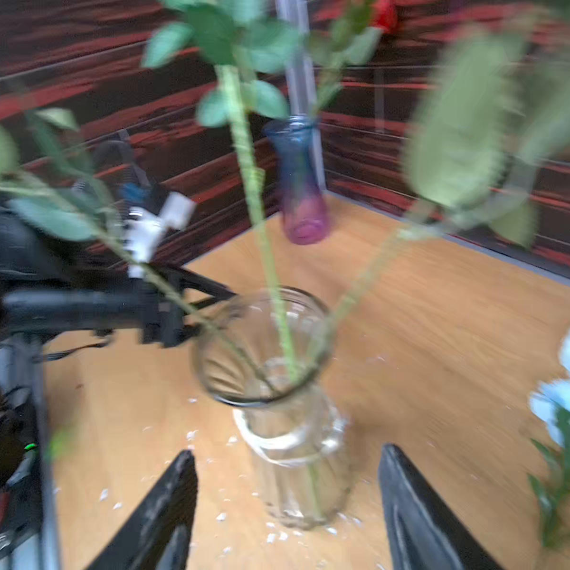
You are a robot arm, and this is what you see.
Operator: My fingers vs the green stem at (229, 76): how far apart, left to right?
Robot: 1.5in to the left.
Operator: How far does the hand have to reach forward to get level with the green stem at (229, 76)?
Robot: 7.8in.
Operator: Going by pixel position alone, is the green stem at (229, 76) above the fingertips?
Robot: Yes.
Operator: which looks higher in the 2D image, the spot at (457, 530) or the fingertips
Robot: The fingertips.
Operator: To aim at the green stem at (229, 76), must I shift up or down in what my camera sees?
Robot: Up.
